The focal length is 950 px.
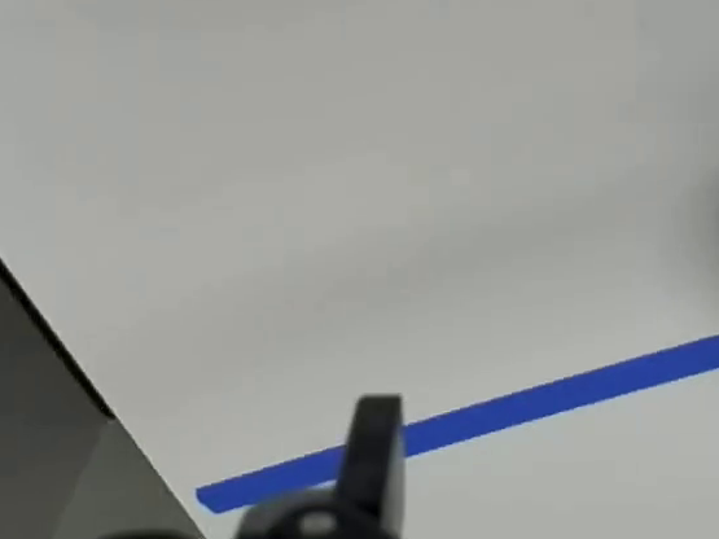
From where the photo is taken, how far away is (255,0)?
44.2cm

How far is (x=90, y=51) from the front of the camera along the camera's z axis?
0.459 m

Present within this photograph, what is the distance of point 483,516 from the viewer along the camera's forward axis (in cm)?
59.6

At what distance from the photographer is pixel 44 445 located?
128.0 cm

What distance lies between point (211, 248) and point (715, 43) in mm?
270

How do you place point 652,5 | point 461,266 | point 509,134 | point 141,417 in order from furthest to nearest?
point 141,417, point 461,266, point 509,134, point 652,5

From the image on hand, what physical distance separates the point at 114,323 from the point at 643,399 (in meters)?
0.302

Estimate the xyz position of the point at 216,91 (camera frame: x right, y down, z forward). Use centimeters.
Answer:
(-6.5, -8.3, 46.4)

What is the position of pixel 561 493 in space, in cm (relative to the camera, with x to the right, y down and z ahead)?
(12.7, 14.1, 58.2)

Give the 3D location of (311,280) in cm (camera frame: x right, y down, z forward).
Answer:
(-2.4, 0.6, 51.5)

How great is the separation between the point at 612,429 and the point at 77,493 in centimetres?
92.7

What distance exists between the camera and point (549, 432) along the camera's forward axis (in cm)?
55.8

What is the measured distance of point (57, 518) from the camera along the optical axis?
1.246 m

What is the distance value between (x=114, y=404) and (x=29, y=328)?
2.719 feet

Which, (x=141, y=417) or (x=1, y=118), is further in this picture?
(x=141, y=417)

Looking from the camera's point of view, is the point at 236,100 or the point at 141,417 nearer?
the point at 236,100

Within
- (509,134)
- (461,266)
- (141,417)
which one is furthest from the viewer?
(141,417)

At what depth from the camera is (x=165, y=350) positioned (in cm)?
54.3

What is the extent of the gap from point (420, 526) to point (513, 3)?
1.097 ft

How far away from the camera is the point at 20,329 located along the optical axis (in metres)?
1.320

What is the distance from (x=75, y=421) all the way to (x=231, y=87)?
99.1 cm

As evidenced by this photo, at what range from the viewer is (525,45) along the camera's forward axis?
443 mm

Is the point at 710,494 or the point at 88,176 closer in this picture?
the point at 88,176
